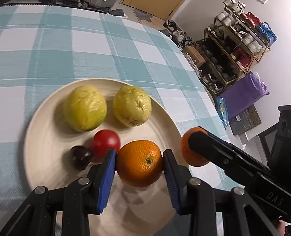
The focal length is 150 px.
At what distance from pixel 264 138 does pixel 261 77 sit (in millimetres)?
1033

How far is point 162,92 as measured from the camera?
0.950ft

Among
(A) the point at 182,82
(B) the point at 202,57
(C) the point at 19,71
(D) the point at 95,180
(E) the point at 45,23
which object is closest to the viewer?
(D) the point at 95,180

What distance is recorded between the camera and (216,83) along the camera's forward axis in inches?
59.02

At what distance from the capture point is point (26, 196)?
0.098 meters

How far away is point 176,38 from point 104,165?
6.541 ft

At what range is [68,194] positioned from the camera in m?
0.064

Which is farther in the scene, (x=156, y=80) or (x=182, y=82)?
(x=182, y=82)

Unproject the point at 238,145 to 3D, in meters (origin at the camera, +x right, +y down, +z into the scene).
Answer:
(1.030, 0.309, 1.415)

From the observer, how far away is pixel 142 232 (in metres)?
0.124

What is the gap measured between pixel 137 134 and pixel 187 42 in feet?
6.204

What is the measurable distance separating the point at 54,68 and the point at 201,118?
11.92 inches

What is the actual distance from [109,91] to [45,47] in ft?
0.466

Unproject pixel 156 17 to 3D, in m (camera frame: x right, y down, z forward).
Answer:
(0.201, -1.607, 2.017)

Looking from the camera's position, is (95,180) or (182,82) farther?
(182,82)

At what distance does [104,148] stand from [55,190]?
0.075 metres

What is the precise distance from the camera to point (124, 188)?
159 mm

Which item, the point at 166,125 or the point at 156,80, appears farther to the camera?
the point at 156,80

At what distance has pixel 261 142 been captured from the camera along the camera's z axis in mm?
1766

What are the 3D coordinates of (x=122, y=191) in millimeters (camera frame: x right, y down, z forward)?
(-25, 85, 156)

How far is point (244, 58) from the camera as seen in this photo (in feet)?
3.866

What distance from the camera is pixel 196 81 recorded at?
0.407 meters

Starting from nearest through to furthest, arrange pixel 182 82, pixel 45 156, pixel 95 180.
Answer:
1. pixel 95 180
2. pixel 45 156
3. pixel 182 82
